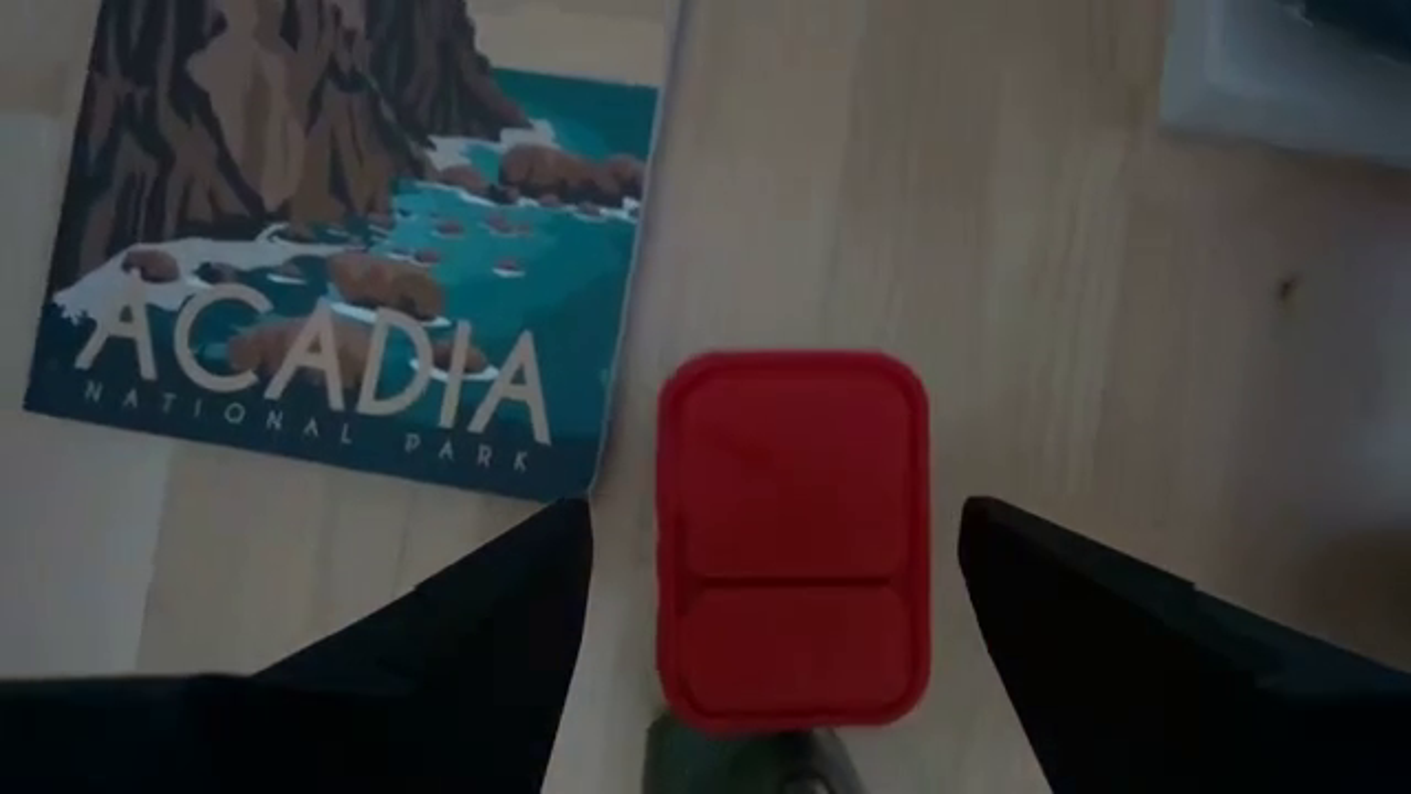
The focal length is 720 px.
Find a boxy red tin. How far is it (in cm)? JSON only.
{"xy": [794, 537], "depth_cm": 12.1}
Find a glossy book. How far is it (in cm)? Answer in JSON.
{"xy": [353, 243], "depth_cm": 18.9}
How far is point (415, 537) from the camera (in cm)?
19.7
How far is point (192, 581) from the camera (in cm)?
19.3
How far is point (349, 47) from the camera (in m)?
0.191
